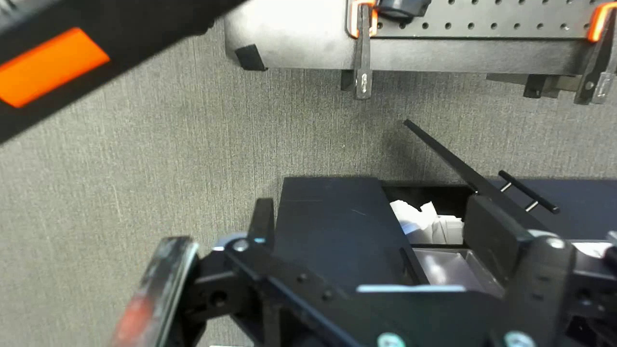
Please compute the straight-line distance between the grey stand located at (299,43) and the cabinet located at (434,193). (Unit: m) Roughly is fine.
approximately 0.91 m

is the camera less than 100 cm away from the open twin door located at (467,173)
yes

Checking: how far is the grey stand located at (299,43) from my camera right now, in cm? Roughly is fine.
approximately 43 cm

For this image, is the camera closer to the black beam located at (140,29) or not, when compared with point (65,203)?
yes

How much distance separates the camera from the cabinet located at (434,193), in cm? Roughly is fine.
approximately 120 cm

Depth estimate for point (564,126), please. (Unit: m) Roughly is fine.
approximately 1.23 m

